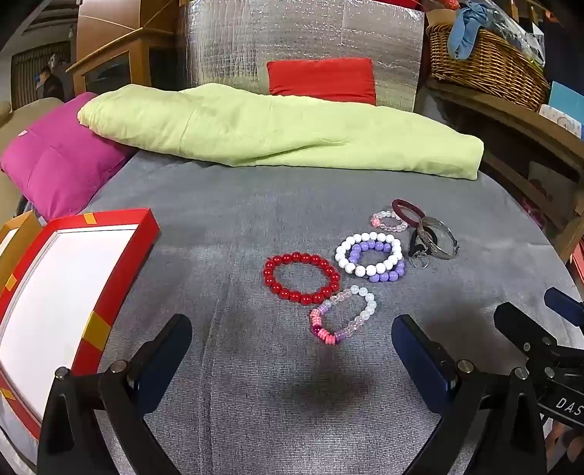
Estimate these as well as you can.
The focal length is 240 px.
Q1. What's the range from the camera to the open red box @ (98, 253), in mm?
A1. The open red box @ (98, 253) appears at a camera distance of 211 mm.

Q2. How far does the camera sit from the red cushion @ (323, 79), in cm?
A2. The z-distance from the camera to the red cushion @ (323, 79) is 72.7 cm.

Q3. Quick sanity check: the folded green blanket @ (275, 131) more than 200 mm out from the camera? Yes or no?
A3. yes

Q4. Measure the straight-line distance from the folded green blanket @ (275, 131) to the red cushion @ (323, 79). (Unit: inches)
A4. Measured point to point, the folded green blanket @ (275, 131) and the red cushion @ (323, 79) are 21.7 in apart.

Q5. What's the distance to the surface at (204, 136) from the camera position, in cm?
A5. The surface at (204, 136) sits 35.8 cm from the camera.

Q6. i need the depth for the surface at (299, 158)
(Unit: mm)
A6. The z-distance from the camera to the surface at (299, 158) is 393 mm.

